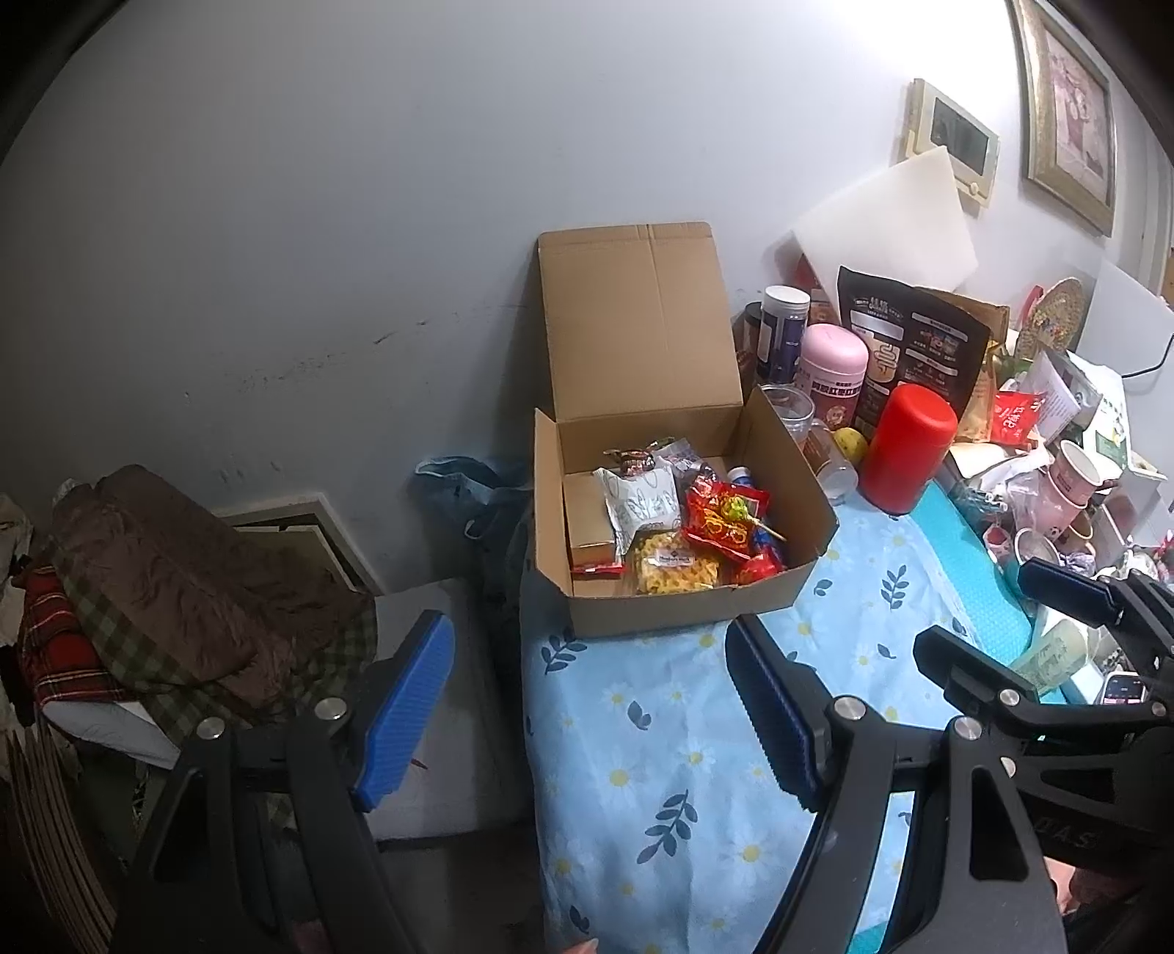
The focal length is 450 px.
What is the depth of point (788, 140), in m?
0.41
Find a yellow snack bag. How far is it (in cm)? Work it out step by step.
Position in the image: (671, 569)
Edges: (628, 565), (721, 558)
Span in pixels = √((721 − 628)² + (565 − 558)²) = 93 px
Actual span ≈ 9.7 cm
Depth = focal length × actual span / span in pixels = 450 × 9.7 / 93 = 46.9 cm
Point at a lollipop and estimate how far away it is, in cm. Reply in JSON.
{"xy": [737, 513], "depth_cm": 44.2}
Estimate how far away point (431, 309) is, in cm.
55.6
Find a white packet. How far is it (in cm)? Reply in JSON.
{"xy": [646, 503], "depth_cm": 44.6}
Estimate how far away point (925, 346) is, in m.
0.45
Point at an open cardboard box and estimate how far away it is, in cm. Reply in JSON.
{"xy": [682, 610], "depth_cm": 38.9}
